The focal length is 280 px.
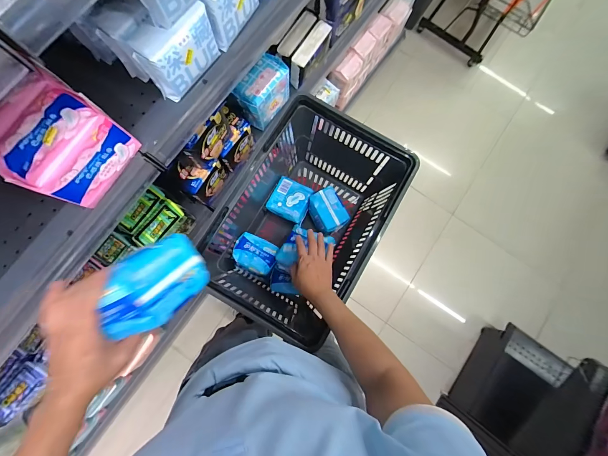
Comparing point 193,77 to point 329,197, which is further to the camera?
point 329,197

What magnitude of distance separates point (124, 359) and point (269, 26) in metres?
0.552

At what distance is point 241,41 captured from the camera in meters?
0.465

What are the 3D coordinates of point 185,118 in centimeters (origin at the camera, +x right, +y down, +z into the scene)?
(-19.4, -17.8, 45.4)

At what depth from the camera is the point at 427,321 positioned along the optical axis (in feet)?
3.891

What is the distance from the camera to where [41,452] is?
27.4 cm

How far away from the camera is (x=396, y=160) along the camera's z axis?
0.619 m

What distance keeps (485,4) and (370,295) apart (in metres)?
1.342

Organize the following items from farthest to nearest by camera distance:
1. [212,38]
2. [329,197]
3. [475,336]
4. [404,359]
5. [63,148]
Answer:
[404,359] > [475,336] > [329,197] > [212,38] > [63,148]

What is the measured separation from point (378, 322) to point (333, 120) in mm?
901

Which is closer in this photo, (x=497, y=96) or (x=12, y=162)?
(x=12, y=162)

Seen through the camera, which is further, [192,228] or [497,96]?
[497,96]

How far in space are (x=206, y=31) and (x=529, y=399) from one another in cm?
115.7

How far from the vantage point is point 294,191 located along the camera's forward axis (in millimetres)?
739

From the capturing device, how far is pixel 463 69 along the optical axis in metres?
1.556

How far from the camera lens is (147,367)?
3.327 ft

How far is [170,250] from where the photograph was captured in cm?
34.7

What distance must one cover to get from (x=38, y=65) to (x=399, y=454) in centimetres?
57.5

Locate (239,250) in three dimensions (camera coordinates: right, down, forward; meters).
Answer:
(-0.159, 0.055, 0.687)

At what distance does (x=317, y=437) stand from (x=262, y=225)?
2.050 ft

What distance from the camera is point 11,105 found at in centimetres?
34.4

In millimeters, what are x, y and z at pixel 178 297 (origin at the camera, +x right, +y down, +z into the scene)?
(-151, 83, 336)

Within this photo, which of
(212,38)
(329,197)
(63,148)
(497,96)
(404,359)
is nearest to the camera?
(63,148)
